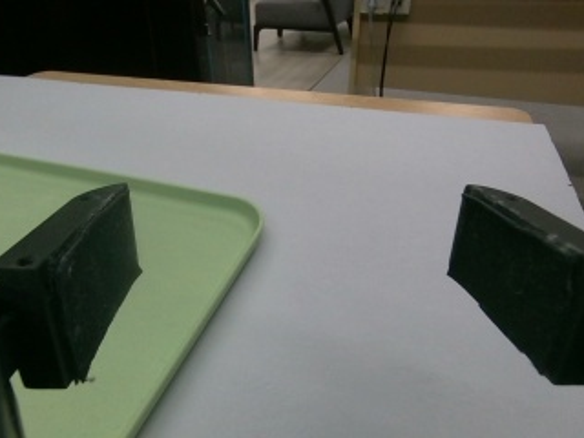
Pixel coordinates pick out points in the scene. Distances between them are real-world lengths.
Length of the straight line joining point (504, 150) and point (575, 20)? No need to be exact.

around 49 in

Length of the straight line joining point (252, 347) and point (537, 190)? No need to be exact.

around 10 in

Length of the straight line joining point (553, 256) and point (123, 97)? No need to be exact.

around 21 in

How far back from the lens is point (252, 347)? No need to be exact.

around 8 in

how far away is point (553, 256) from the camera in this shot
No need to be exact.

around 3 in

